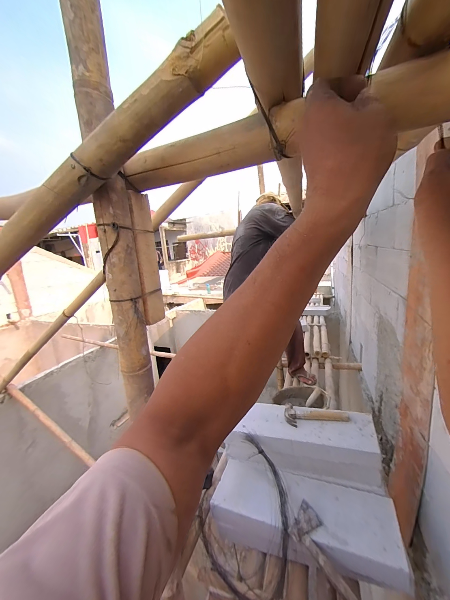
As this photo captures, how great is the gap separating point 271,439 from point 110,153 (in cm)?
104.3

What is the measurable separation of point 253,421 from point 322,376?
119.5cm

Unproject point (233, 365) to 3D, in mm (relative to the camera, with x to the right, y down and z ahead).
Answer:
(7, 57, 205)

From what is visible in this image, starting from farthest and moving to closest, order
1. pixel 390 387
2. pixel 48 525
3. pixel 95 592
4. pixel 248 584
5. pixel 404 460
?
pixel 390 387 > pixel 404 460 > pixel 248 584 > pixel 48 525 > pixel 95 592

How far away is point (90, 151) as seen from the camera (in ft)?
1.056

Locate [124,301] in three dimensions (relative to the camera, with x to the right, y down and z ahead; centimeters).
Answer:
(-18.1, 0.2, 42.7)

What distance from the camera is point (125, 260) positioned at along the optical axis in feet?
1.381

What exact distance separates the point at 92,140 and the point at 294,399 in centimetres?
148.7

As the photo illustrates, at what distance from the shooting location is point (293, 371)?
6.080ft

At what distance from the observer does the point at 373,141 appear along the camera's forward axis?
17.8 centimetres

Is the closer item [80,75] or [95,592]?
[95,592]

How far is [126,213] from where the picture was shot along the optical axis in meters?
0.421

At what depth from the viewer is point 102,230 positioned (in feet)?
1.320

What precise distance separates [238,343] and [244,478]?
101.8cm

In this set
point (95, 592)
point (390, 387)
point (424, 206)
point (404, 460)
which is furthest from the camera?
point (390, 387)

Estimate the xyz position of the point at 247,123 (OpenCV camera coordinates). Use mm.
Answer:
(29, -230, 309)

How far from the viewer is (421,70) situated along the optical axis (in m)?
0.220

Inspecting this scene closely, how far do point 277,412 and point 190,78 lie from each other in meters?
1.149

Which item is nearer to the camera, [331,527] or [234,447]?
[331,527]

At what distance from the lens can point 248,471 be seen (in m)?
0.983

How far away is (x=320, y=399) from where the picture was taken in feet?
4.309

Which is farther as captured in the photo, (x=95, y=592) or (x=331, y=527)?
(x=331, y=527)

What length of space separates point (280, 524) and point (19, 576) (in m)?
0.929
